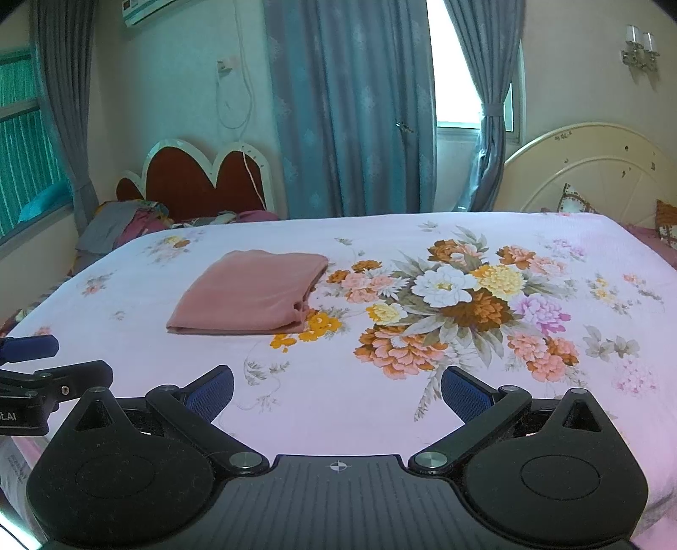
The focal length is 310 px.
The distance between the camera and the bed at pixel column 339, row 406 comes out to 0.3 meters.
Looking through the camera, the point at column 462, row 171 is about 1.5 meters away.
The distance from the camera to the point at column 116, row 176 is 2.0 meters.
From the look of it, the point at column 308, row 88 is 1.4 meters from the camera.
In the real scene, the point at column 273, row 78 and the bed at pixel column 339, row 406 are separated by 1.7 meters, point to point.
The camera depth at the point at column 273, row 78 is 1.4 meters.
Of the point at column 110, row 187 and the point at column 194, row 127, the lower depth value goes to the point at column 194, row 127.
